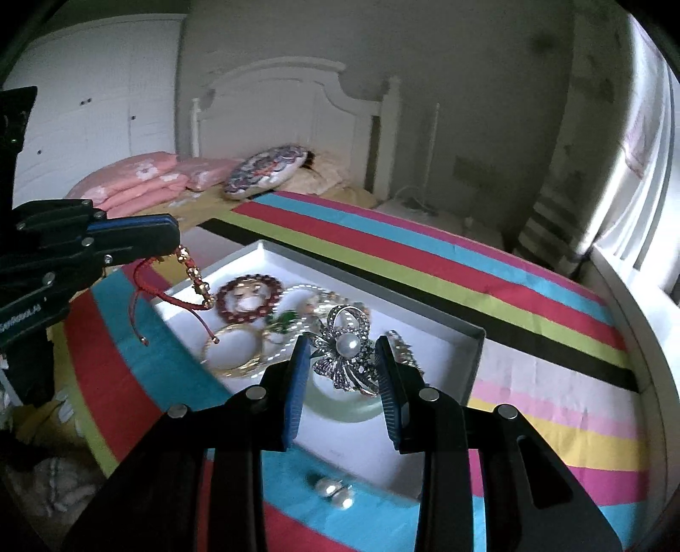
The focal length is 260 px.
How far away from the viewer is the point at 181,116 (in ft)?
5.075

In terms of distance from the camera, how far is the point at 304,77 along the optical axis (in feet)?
3.278

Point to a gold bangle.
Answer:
(230, 353)

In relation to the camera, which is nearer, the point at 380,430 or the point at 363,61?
the point at 380,430

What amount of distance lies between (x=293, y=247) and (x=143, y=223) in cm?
29.1

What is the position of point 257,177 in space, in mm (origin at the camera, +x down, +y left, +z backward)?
(-383, 312, -882)

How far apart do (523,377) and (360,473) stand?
7.44 inches

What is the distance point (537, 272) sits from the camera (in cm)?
39.3

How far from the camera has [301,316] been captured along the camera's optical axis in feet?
0.838

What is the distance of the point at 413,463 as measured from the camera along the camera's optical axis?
0.147 metres

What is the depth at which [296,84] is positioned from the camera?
103.8 centimetres

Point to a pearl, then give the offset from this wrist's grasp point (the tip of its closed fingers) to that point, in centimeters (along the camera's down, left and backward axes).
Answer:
(347,350), offset (-0.5, -0.1, 1.3)

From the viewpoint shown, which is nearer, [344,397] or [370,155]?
[344,397]

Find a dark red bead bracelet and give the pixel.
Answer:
(249, 299)

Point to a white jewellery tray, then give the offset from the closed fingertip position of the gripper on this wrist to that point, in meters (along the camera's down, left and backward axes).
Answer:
(468,340), offset (0.021, -0.122, -0.102)

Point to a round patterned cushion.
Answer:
(266,170)

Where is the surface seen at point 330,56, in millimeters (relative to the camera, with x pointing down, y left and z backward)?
(-1059, 53, -898)

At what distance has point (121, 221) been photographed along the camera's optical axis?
93 millimetres

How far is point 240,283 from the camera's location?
0.274m

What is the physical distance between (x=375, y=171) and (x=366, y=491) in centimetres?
116.6

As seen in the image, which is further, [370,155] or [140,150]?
[140,150]

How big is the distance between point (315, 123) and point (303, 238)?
0.987 m
